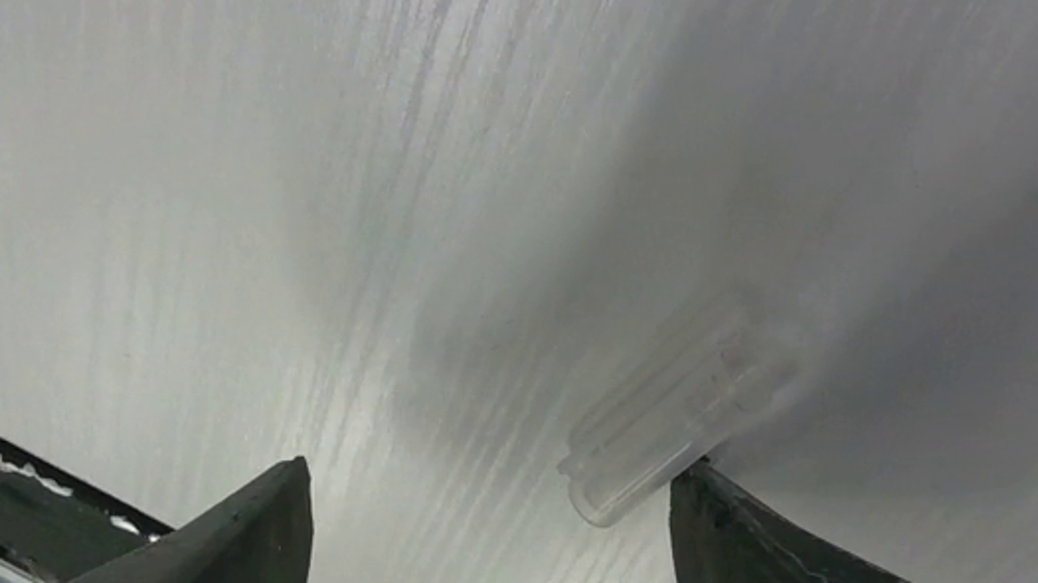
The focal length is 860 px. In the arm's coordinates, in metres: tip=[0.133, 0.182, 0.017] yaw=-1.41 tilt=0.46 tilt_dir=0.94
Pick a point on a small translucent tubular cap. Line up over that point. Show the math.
Small translucent tubular cap: pixel (696, 392)
Spot straight below the gripper: (511, 437)
Offset right in the image ~ 0.032 m
Offset up in the image ~ 0.017 m
Image right, in the arm's axes = (cos(yaw), sin(yaw)) = (cos(-1.41), sin(-1.41)) = (0.160, -0.987)
Image up, in the arm's axes = (-sin(yaw), cos(yaw)) = (0.987, 0.160)
Move = offset right * image right + offset up * image up = 0.032 * (0.160, -0.987) + 0.017 * (0.987, 0.160) = (0.022, -0.029) m
Target = tip + move = (0.133, 0.182) + (0.022, -0.029) = (0.155, 0.153) m
Length of the move = sqrt(0.022**2 + (-0.029)**2) = 0.036 m
Lined up already (within 0.02 m)? 0.036 >= 0.02, so no
